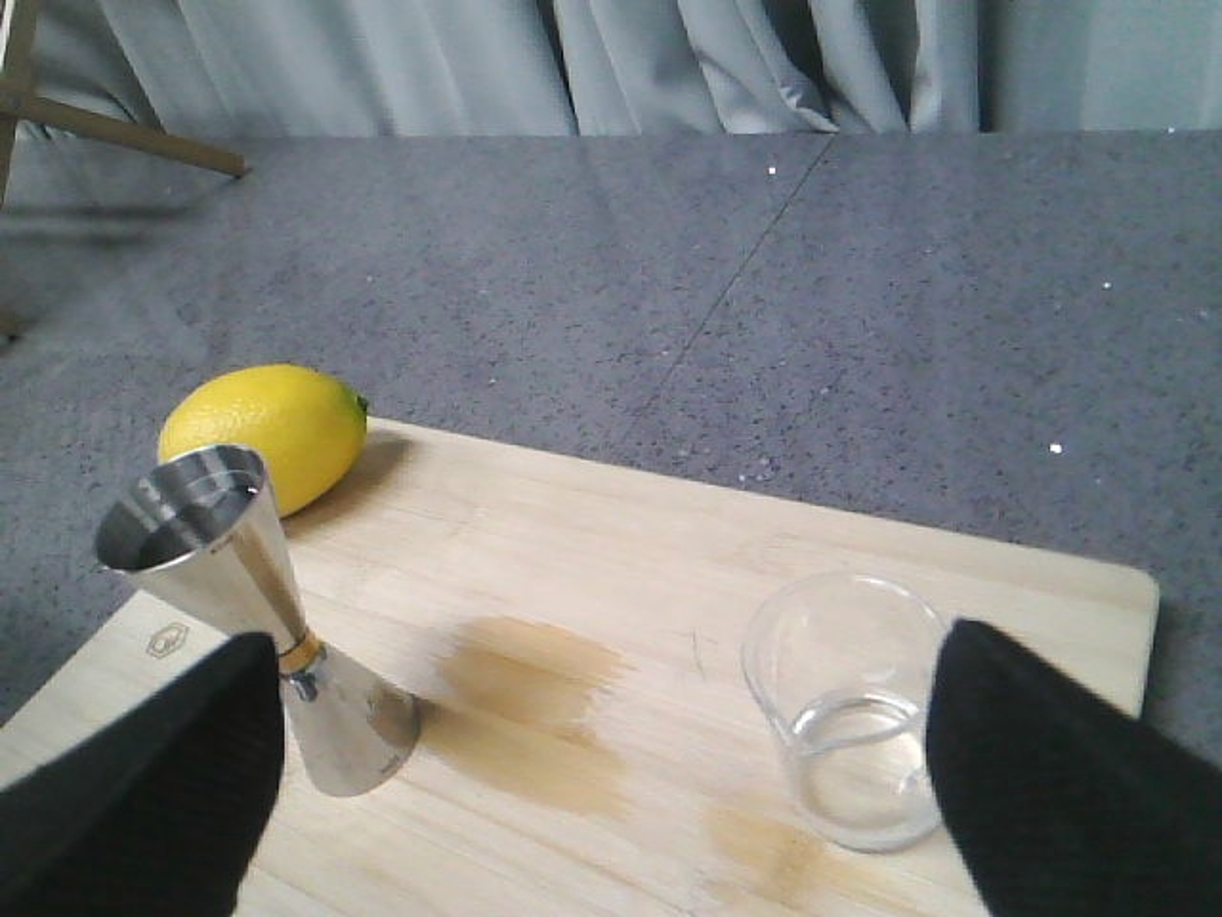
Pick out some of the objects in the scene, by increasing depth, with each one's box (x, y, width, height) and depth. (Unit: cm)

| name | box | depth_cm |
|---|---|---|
| clear glass cup | [743, 573, 202, 279] | 23.4 |
| silver metal jigger | [95, 445, 325, 352] | 26.8 |
| wooden cutting board | [0, 420, 1157, 497] | 29.8 |
| yellow lemon | [158, 365, 211, 151] | 38.8 |
| gray curtain | [36, 0, 1186, 138] | 85.0 |

